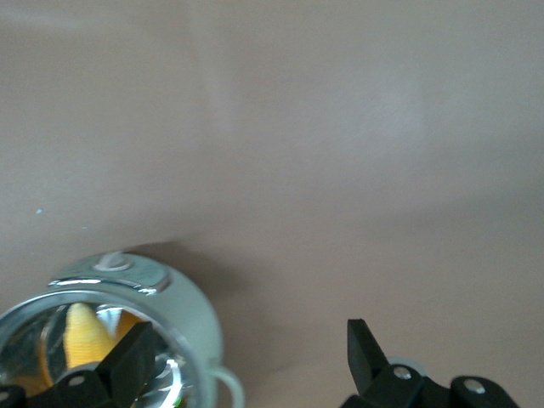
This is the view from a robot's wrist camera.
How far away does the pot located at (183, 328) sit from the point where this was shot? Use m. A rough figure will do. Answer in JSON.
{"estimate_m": 0.33}
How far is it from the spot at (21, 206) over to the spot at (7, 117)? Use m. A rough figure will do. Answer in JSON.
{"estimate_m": 0.12}
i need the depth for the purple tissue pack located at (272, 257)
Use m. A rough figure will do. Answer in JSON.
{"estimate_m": null}
